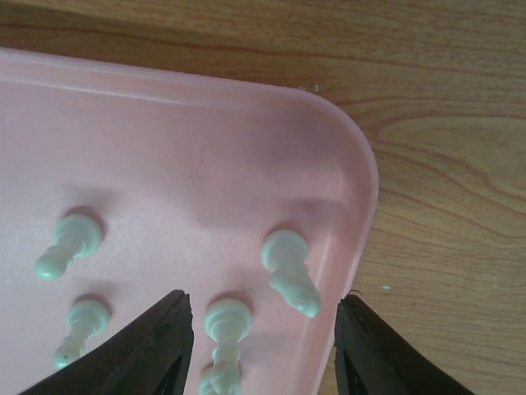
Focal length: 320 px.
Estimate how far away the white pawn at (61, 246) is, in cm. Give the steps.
Real span ≈ 2.3 cm
Edges: (35, 265), (96, 223)
Span in pixels = √((96 − 35)² + (265 − 223)²) = 74 px
Depth = focal length × real span ÷ span in pixels = 320 × 2.3 ÷ 74 = 9.9 cm
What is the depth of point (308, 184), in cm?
11.2
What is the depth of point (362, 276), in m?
0.134
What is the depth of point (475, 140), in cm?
11.2
